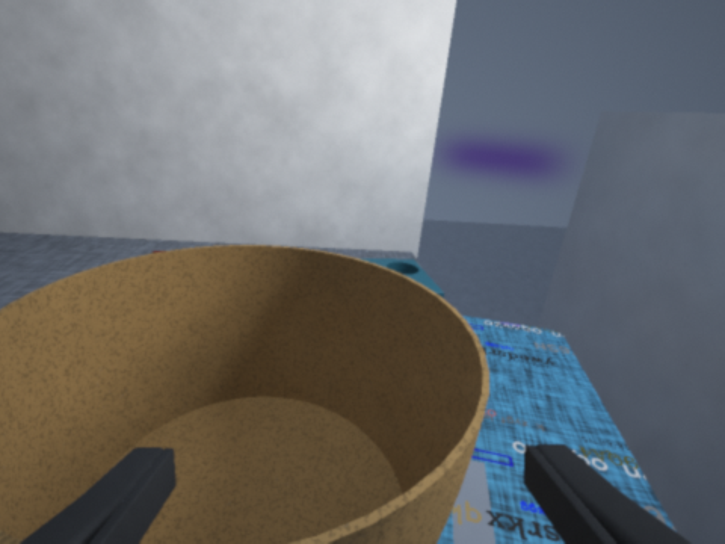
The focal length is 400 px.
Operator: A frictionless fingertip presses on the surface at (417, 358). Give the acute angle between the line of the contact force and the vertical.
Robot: about 85°
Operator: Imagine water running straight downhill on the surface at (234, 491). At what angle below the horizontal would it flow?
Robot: about 0°
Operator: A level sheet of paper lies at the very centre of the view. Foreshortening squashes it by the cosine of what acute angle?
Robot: about 68°
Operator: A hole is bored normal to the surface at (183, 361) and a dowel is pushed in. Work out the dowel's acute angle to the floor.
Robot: about 9°
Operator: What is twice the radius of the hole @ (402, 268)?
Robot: about 4.0 centimetres
